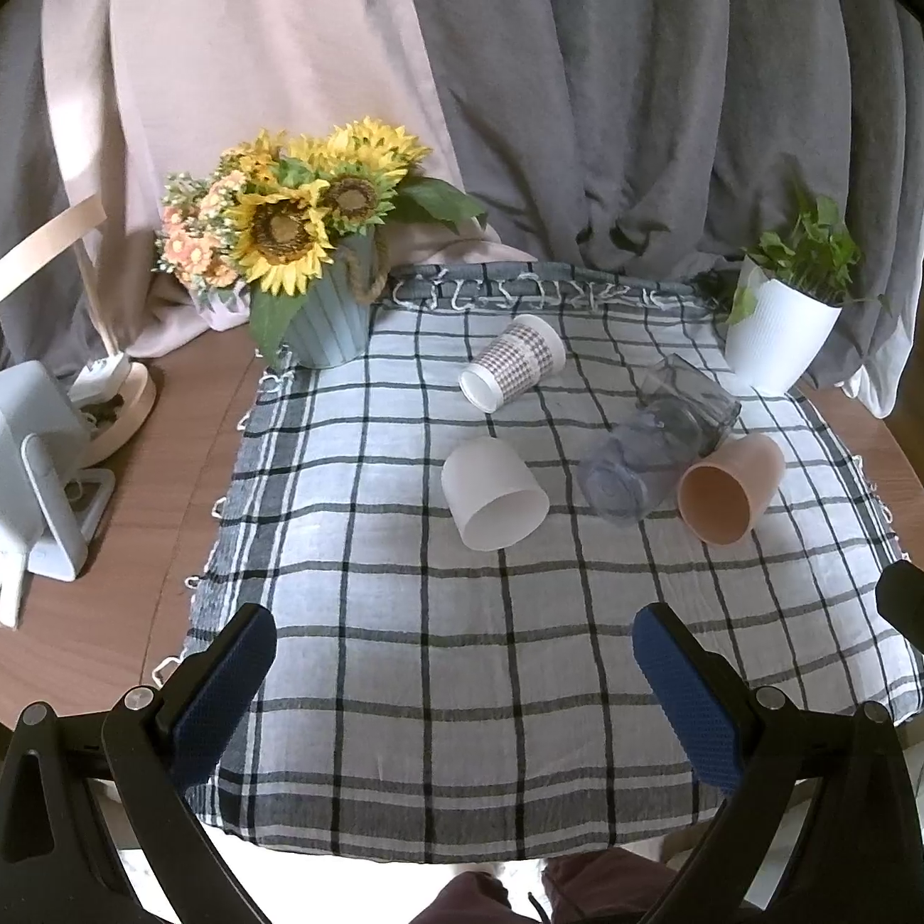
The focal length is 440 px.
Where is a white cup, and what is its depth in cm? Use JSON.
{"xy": [492, 492], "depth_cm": 29.3}
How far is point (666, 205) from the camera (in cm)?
41.1
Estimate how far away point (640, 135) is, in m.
0.372
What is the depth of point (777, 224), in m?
0.416
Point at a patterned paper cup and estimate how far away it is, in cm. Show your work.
Position in the image: (514, 361)
Edges: (494, 339), (528, 390)
Span in pixels = sqrt((528 - 494)^2 + (390 - 339)^2) = 61 px
True span ≈ 6.1 cm
Depth = focal length * true span / span in pixels = 440 * 6.1 / 61 = 44.0 cm
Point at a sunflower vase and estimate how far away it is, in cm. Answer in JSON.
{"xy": [325, 313], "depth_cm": 42.2}
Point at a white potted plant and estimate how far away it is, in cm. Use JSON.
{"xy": [783, 335], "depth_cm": 38.4}
